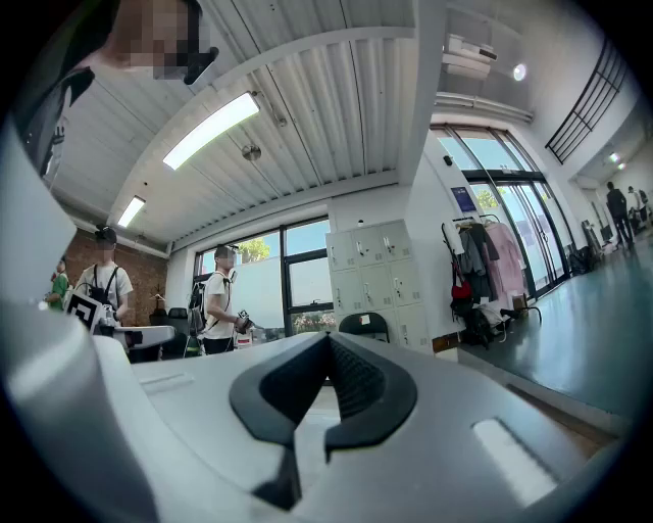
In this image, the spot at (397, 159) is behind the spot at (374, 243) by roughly forty-one centimetres.
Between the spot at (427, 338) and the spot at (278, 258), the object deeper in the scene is the spot at (278, 258).
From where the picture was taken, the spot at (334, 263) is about one hundred sixty centimetres away.
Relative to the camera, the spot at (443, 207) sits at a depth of one hundred ninety-two centimetres.
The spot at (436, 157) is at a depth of two hundred fifteen centimetres.
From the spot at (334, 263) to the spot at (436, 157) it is two hundred sixty-eight centimetres.
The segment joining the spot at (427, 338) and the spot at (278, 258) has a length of two hundred forty-three centimetres.
